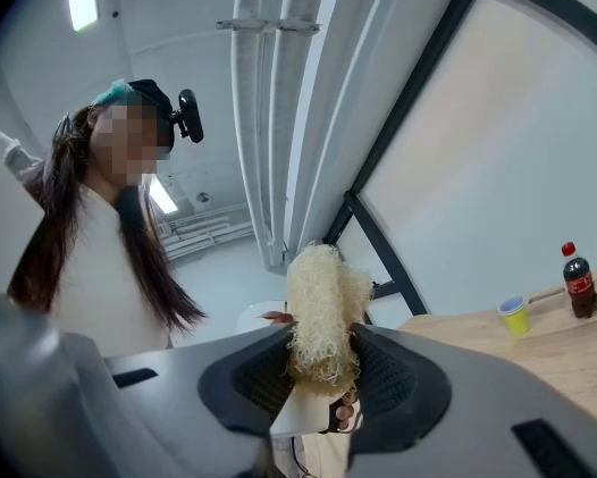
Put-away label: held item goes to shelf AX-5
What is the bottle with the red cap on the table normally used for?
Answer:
Holding a soft drink
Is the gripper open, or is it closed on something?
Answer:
The gripper is closed on the item between its jaws.
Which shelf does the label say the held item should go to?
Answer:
The label says it should go to shelf AX-5.
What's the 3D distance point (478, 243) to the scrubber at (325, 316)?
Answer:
Approximately 0.989 m.
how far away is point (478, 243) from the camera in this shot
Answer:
Approximately 0.576 m.
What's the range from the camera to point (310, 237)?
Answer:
Approximately 2.196 m.
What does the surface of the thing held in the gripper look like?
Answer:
It has a rough, tangled, fibrous texture like a natural loofah.
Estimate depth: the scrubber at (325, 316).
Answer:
Approximately 0.098 m.
